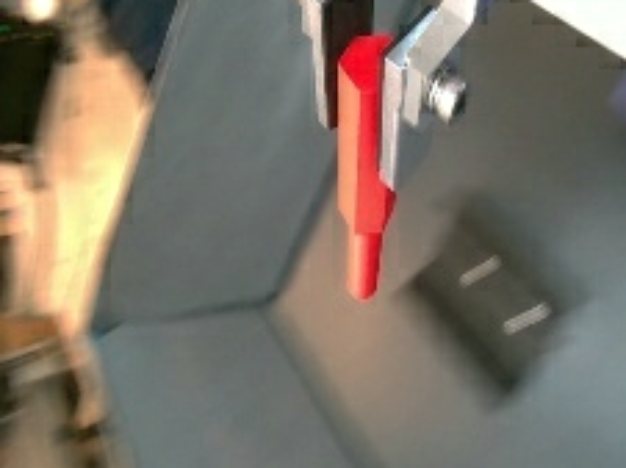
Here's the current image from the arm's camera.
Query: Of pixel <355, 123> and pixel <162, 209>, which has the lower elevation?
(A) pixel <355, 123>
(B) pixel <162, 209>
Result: B
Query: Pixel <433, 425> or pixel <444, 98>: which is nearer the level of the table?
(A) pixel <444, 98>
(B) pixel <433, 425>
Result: B
